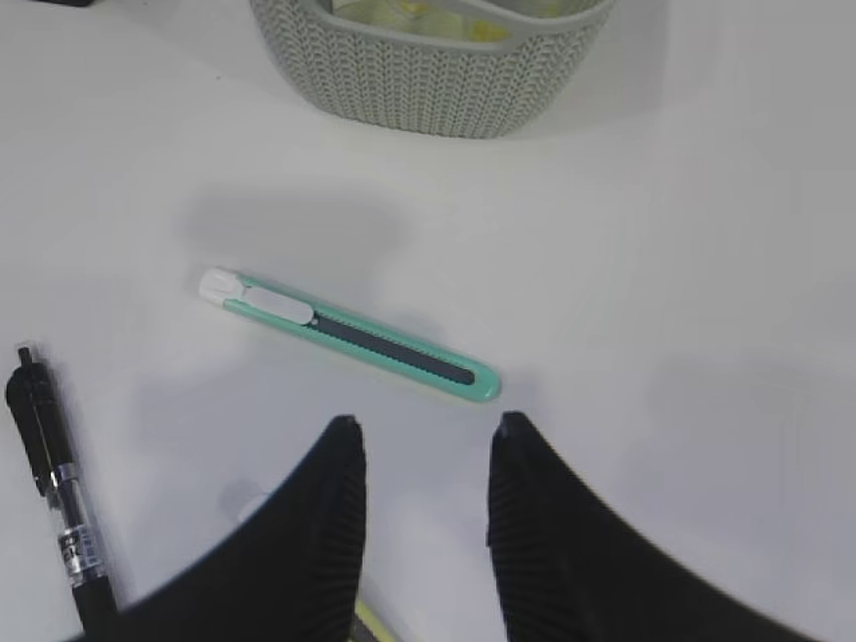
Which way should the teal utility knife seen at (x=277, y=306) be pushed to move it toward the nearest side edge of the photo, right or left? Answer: Left.
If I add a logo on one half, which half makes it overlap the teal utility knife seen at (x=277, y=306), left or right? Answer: Left.
